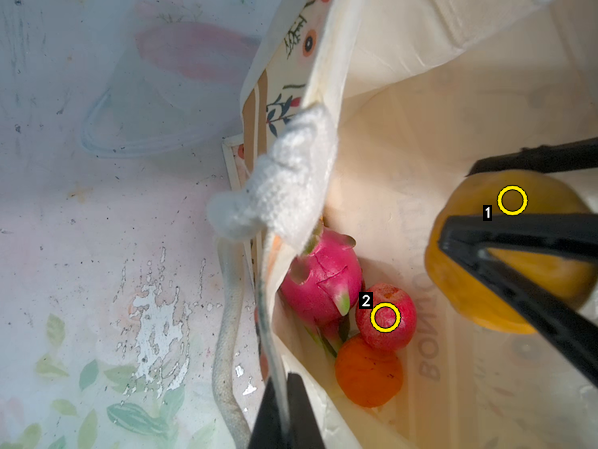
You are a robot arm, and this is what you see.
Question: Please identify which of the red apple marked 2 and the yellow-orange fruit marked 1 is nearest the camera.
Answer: The yellow-orange fruit

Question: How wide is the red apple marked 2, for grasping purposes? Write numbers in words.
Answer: Five centimetres

